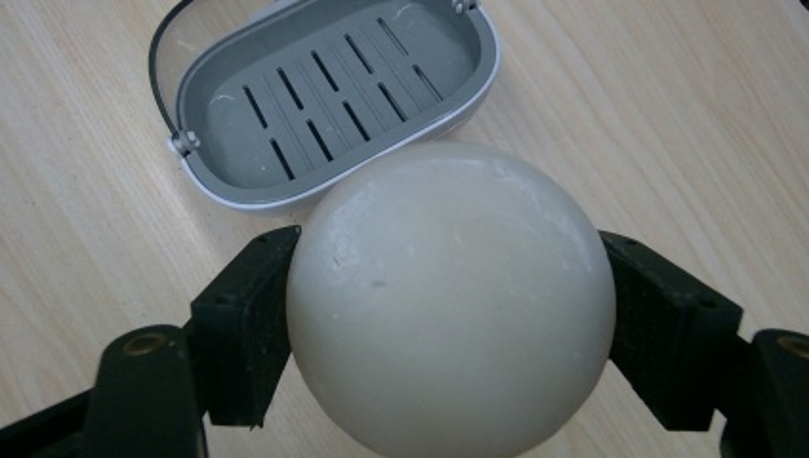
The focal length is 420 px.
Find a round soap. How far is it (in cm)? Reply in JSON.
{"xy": [451, 289], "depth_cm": 7.3}
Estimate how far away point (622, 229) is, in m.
0.21
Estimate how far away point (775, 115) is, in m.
0.22
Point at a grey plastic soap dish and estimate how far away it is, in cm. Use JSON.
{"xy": [338, 81], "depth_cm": 17.9}
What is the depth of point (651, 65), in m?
0.22
